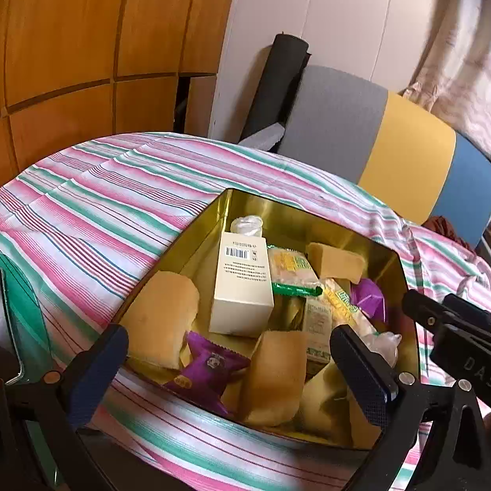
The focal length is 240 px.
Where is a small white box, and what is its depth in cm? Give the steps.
Location: (244, 297)
Edge pixels: (215, 281), (271, 289)
Apparent size = sqrt((271 - 215)^2 + (289 - 281)^2) = 57 px
Physical size ≈ 4.9 cm
Depth = focal length * physical size / apparent size = 240 * 4.9 / 57 = 20.6 cm
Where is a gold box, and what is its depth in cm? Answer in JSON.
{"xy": [288, 226], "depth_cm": 34.6}
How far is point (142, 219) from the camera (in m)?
0.333
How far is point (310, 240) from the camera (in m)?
0.345
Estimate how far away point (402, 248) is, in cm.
38.1
